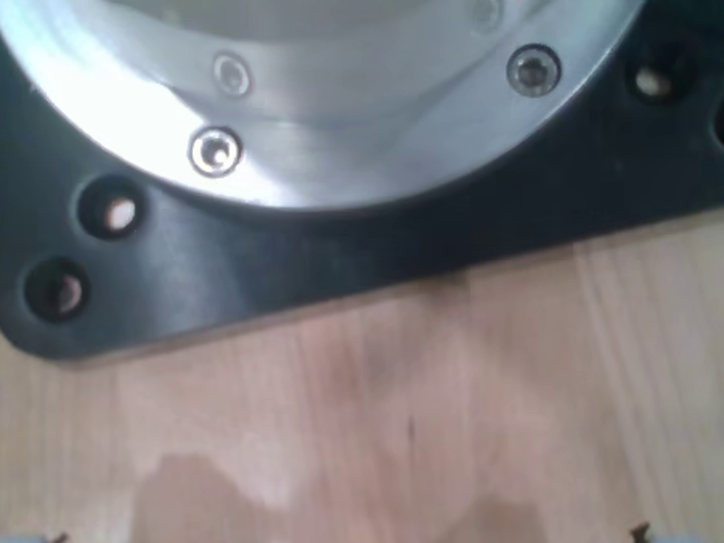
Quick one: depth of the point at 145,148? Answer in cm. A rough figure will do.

16

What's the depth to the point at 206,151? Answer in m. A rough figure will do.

0.16

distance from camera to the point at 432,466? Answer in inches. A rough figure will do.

7

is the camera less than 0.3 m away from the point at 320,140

Yep.

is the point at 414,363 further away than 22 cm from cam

Nope.

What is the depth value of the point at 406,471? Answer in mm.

167

